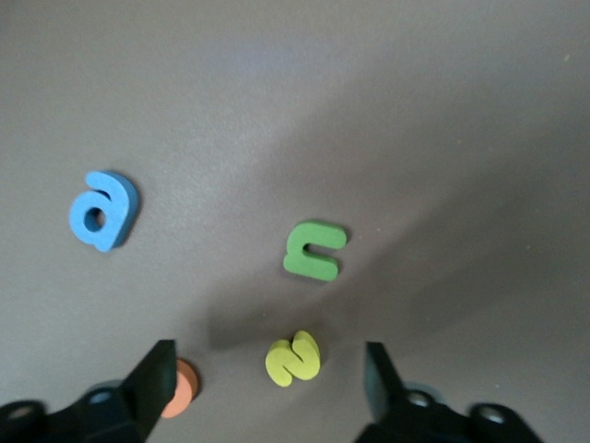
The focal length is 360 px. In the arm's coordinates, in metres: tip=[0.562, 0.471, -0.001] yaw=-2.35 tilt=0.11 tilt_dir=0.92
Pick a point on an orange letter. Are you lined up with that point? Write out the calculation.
Orange letter: at (182, 389)
Where the gripper would land: (273, 352)
Gap right in the picture ≈ -0.044 m
Gap up in the picture ≈ -0.020 m
Picture right, in the arm's axes = (cos(yaw), sin(yaw)) = (cos(-2.35), sin(-2.35)) = (-0.703, -0.711)
Picture up, in the arm's axes = (-sin(yaw), cos(yaw)) = (0.711, -0.703)
Move = gap right × picture right + gap up × picture up = -0.044 × (-0.703, -0.711) + (-0.020) × (0.711, -0.703) = (0.017, 0.045) m
Target = tip + move = (0.562, 0.471) + (0.017, 0.045) = (0.579, 0.516) m
Distance to move = √(0.017² + 0.045²) = 0.048 m
Lined up (within 0.02 m)? 0.048 ≥ 0.02, so no
